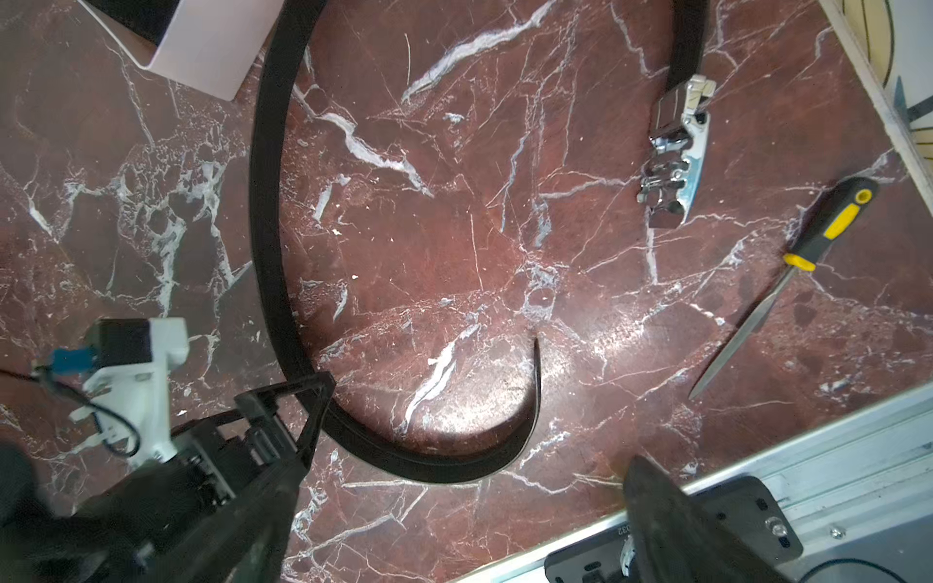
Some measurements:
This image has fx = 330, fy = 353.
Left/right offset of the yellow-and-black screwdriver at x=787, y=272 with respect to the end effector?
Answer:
right: 23.8cm
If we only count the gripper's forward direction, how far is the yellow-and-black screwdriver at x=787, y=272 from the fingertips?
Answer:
15.7cm
